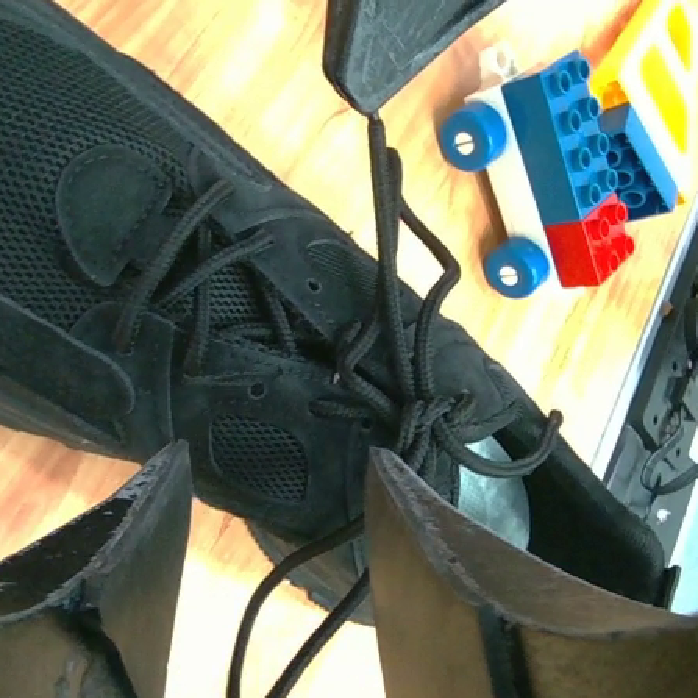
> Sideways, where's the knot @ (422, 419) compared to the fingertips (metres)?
Right 0.033 m.
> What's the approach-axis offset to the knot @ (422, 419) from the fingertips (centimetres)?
About 1.0 cm.
